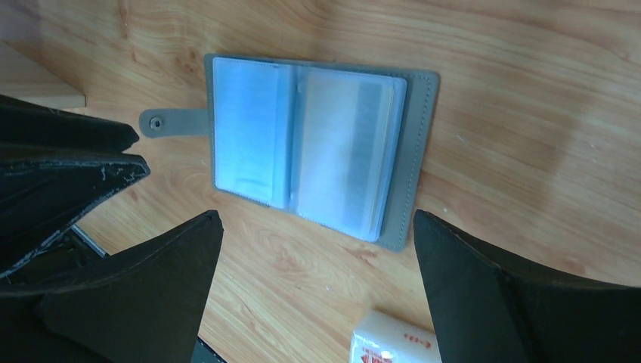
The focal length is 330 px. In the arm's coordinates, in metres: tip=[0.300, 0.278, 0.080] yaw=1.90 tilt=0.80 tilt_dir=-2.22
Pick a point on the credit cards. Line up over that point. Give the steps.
Credit cards: pixel (344, 151)
Where the gripper would land: (351, 192)
Offset right in the image ≈ -0.005 m
Offset up in the image ≈ 0.024 m
Image right, in the arm's axes = (cos(yaw), sin(yaw)) = (cos(1.90), sin(1.90)) = (-0.323, 0.946)
Image up, in the arm's axes = (-sin(yaw), cos(yaw)) = (-0.946, -0.323)
Move = offset right × image right + offset up × image up = -0.005 × (-0.323, 0.946) + 0.024 × (-0.946, -0.323) = (-0.021, -0.012) m
New position = tip + move = (0.300, 0.278) + (-0.021, -0.012) = (0.279, 0.266) m
Length of the move = √((-0.021)² + (-0.012)²) = 0.024 m
Lined up before moving (within 0.02 m)? 0.024 ≥ 0.02, so no
